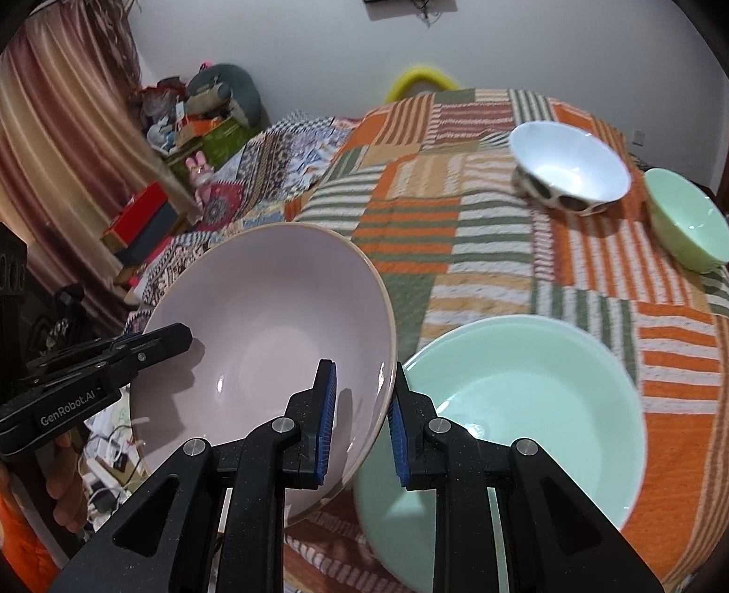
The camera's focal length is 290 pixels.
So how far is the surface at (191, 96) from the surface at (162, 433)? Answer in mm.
1930 mm

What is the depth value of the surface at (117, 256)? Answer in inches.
30.6 in

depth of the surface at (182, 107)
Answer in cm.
115.5 cm

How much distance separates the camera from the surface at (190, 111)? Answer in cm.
119.6 cm

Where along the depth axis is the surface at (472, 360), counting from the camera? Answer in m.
0.179 m

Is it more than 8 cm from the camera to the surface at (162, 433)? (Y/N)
Y

